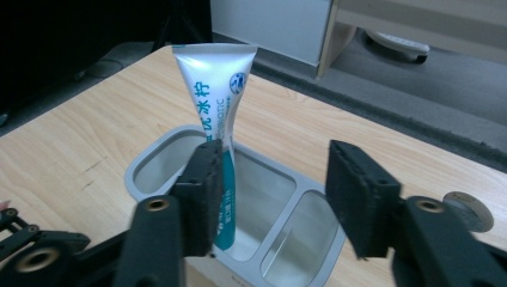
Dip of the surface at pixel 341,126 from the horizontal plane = 0 degrees
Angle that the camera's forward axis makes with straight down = 42 degrees
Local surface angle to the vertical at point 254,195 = 6 degrees
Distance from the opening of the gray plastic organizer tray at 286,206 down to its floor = 4.5 inches
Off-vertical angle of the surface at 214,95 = 29 degrees
